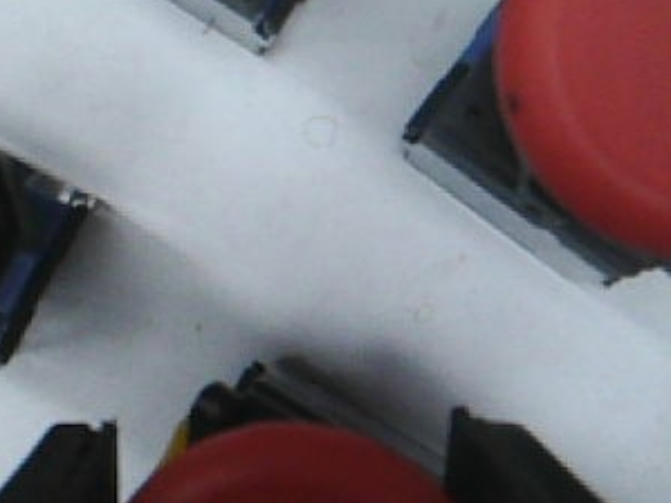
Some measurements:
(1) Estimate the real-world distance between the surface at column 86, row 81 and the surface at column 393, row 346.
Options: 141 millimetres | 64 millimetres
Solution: 64 millimetres
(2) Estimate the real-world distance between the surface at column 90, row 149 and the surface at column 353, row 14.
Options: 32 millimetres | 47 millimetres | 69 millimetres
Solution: 47 millimetres
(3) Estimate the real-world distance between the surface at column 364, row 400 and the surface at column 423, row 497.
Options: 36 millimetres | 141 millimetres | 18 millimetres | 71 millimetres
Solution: 71 millimetres
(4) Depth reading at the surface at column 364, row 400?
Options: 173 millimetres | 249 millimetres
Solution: 173 millimetres
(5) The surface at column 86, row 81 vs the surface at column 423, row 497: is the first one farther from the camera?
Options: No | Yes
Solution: Yes
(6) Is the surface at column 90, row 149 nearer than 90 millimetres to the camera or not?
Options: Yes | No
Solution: No
